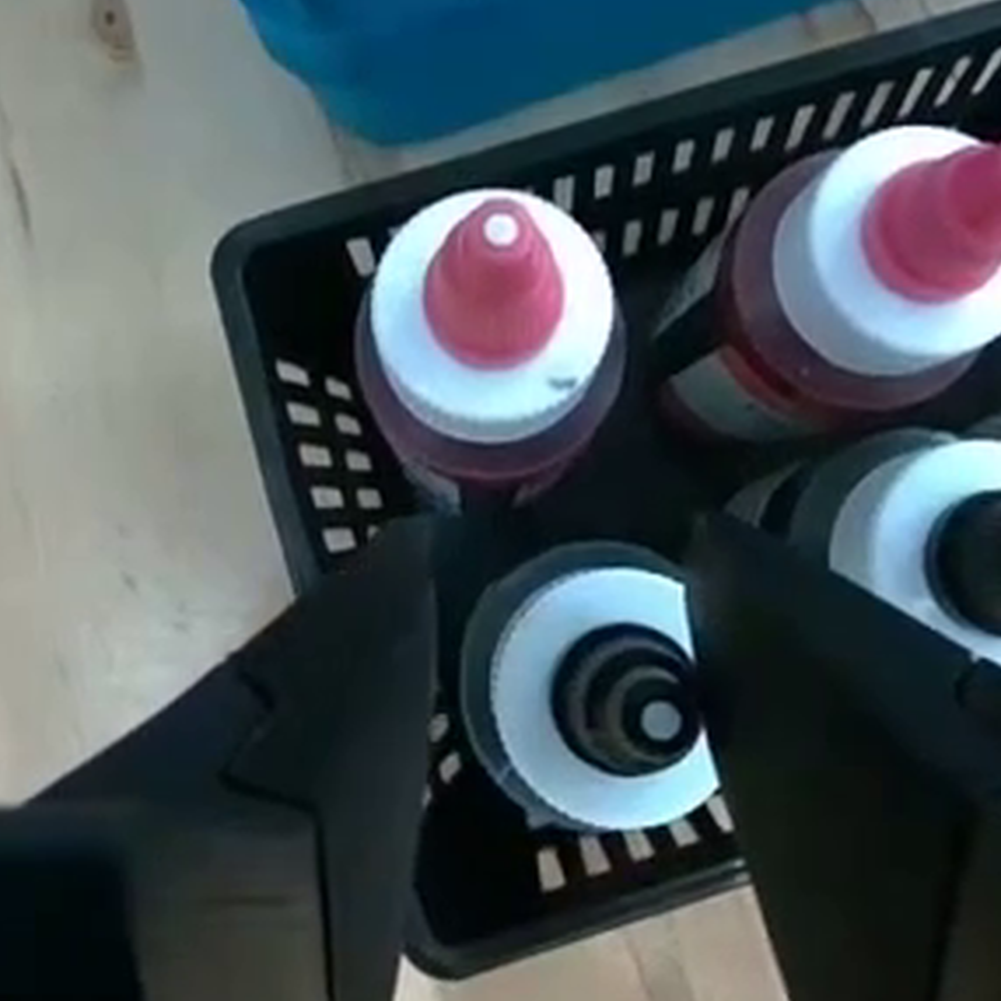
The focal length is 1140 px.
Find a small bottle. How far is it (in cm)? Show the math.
Position in the image: (859, 285)
Edges: (824, 155), (907, 404)
Size in pixels = √((907 - 824)² + (404 - 155)²) = 262 px
True size ≈ 3.1 cm
Distance = focal length × true size / size in pixels = 1140 × 3.1 / 262 = 13.5 cm
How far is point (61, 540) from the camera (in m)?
0.219
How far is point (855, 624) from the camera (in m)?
0.081
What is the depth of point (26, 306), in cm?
22.7
